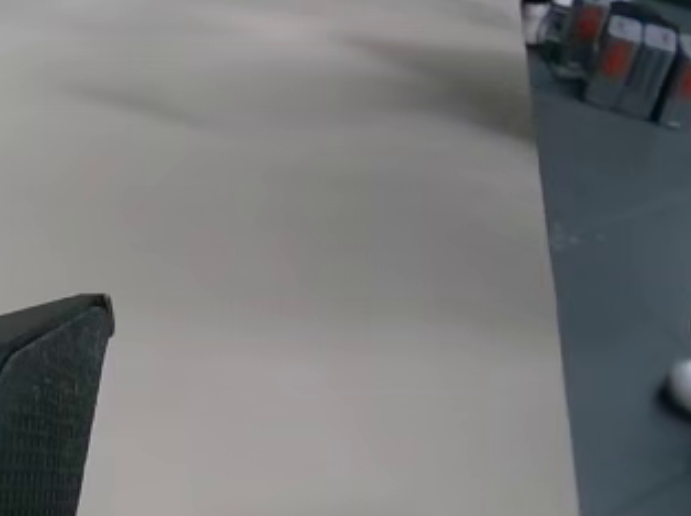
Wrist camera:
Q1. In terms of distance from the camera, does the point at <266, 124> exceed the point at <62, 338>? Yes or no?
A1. yes

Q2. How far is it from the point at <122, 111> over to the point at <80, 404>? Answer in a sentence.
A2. The real-world distance between the point at <122, 111> and the point at <80, 404> is approximately 246 mm.

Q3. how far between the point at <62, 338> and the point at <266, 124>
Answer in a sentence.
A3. The point at <62, 338> and the point at <266, 124> sit about 249 mm from each other.

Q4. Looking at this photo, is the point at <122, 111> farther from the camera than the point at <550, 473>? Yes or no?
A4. yes

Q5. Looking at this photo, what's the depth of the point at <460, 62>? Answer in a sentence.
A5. The point at <460, 62> appears at a camera distance of 391 mm.

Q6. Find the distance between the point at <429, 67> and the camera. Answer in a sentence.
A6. The distance from the camera to the point at <429, 67> is 384 mm.

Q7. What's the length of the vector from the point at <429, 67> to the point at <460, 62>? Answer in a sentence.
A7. The Euclidean distance from the point at <429, 67> to the point at <460, 62> measures 17 mm.

